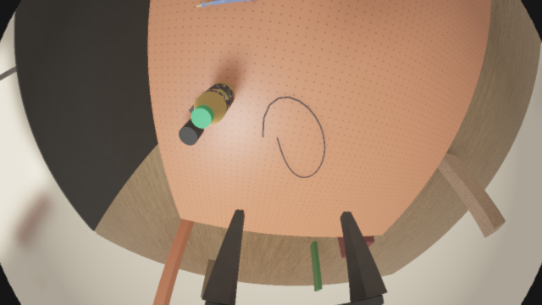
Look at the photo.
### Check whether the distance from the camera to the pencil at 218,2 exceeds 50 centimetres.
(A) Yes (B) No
(B)

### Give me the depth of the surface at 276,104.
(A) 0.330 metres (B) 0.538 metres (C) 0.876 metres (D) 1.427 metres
(A)

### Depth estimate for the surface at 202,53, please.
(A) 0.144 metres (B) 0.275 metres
(B)

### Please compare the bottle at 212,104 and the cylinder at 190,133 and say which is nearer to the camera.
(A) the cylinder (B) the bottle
(B)

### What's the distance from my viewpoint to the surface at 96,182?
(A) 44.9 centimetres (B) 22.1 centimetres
(A)

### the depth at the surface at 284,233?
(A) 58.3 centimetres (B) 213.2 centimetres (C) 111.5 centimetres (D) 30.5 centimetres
(A)

